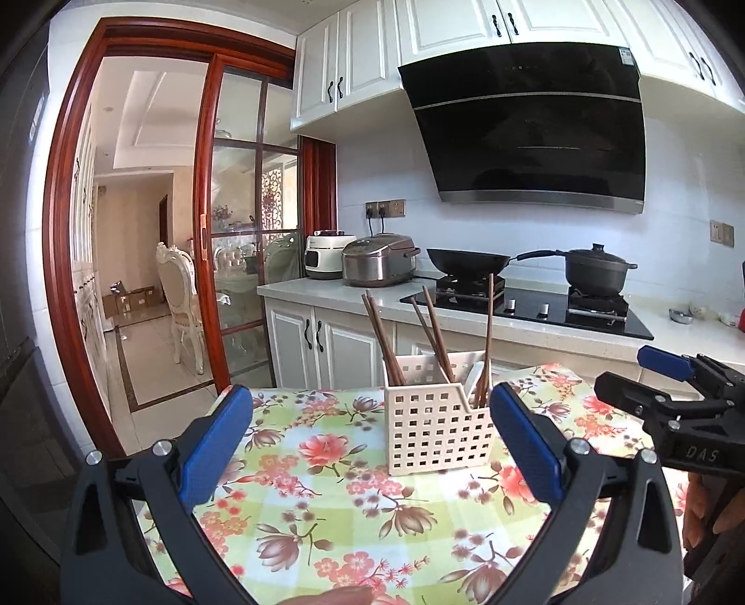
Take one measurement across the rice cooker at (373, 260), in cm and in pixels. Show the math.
True size ≈ 32.9 cm
Opposite edges: (341, 260), (415, 260)
Size in the image = 415 − 341 = 74 px
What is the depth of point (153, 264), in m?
4.468
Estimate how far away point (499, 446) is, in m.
0.376
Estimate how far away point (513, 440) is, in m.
0.089
